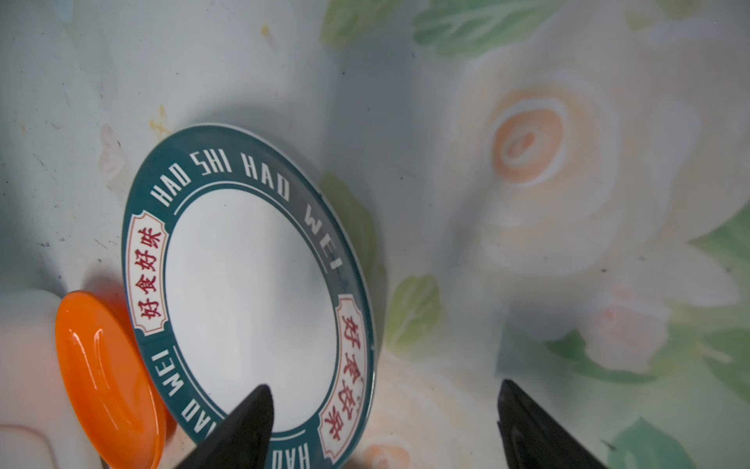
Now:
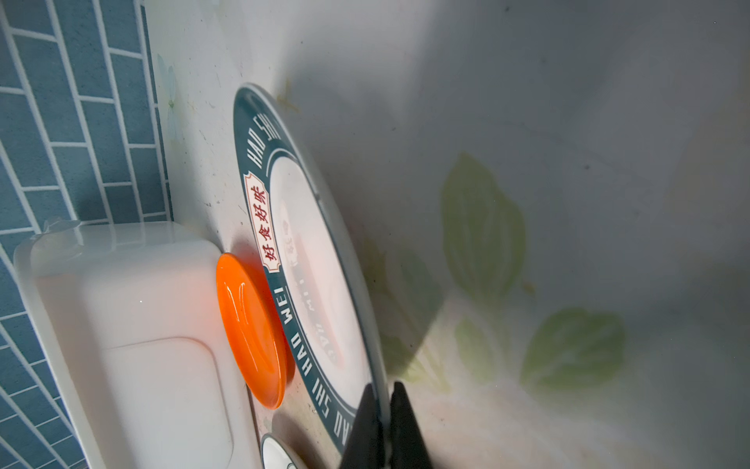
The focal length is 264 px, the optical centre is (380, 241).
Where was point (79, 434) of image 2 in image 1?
out of view
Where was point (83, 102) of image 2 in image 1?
out of view
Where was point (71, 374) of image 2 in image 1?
out of view
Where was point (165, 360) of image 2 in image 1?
out of view
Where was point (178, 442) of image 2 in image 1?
out of view
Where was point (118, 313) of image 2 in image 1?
out of view
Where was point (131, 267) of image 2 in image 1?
out of view
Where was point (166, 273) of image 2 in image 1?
out of view
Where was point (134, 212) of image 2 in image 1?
out of view
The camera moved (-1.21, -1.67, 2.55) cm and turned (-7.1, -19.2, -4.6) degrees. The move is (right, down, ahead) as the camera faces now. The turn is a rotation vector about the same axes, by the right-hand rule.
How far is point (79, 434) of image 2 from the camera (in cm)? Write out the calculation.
Same point in image 1: out of view, so can't triangulate
Depth ≈ 22.8 cm
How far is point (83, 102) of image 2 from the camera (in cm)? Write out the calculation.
Same point in image 1: out of view, so can't triangulate
Depth ≈ 37.7 cm
